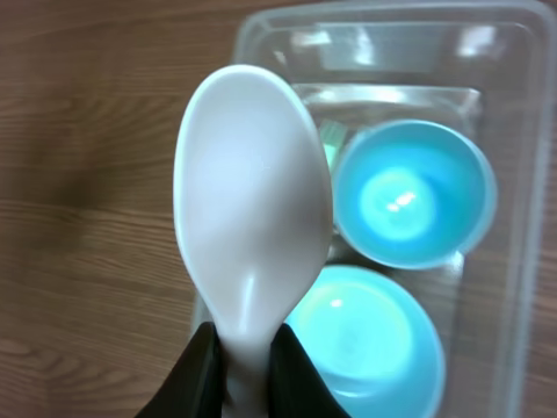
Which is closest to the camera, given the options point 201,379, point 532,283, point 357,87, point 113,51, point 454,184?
point 201,379

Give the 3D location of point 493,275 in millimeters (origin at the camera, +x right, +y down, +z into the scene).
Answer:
(161, 50, 299)

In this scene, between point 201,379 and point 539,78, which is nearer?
point 201,379

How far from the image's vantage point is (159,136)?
37.8 cm

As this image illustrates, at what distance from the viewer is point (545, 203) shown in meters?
0.295

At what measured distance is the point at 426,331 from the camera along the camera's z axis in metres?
0.263

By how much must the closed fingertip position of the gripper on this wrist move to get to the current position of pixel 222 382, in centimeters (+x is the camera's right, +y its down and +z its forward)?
(-0.3, 0.4, -1.3)

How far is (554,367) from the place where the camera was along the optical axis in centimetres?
28.6

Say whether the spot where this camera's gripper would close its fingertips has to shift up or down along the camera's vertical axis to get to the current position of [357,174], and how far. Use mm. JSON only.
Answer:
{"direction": "up", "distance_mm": 56}

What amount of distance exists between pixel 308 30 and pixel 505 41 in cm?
12.5

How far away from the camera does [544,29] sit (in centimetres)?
21.3

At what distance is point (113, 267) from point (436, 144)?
32.1 cm

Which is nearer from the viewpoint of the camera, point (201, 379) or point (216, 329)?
point (201, 379)

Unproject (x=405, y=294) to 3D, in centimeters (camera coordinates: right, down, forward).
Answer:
(8.9, 6.0, 27.4)

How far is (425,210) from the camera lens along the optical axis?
25.7cm

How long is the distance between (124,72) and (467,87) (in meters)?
0.332

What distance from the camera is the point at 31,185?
16.28 inches

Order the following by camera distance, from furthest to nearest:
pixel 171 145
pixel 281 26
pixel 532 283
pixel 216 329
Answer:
pixel 171 145, pixel 532 283, pixel 281 26, pixel 216 329

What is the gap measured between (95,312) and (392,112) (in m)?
0.349

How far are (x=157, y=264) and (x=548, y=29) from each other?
0.340 m

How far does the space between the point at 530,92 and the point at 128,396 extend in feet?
1.453

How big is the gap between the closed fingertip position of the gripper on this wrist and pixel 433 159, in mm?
182

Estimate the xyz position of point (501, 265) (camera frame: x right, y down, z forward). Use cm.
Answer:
(16.7, 4.2, 29.8)

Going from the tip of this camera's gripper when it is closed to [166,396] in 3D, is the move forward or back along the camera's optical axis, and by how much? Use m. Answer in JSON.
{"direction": "back", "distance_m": 0.036}

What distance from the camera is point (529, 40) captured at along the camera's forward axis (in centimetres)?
22.4

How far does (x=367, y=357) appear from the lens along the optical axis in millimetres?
300

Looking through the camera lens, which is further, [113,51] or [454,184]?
[113,51]
